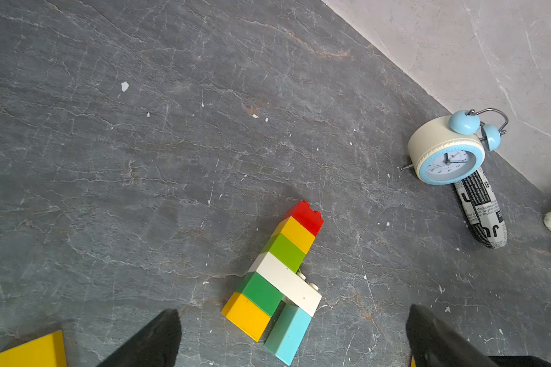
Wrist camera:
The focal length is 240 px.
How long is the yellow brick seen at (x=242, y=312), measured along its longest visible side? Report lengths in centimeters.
It's 3.5 cm long.
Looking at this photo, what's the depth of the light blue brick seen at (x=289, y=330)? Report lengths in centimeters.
The camera is 19.7 cm from the light blue brick seen at (x=289, y=330).
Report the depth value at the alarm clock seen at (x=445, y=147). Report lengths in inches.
It's about 11.9 in away.
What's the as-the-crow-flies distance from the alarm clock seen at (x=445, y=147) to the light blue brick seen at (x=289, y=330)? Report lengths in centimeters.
Just about 27.3 cm.
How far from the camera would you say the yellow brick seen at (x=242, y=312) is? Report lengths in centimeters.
18.7 cm.
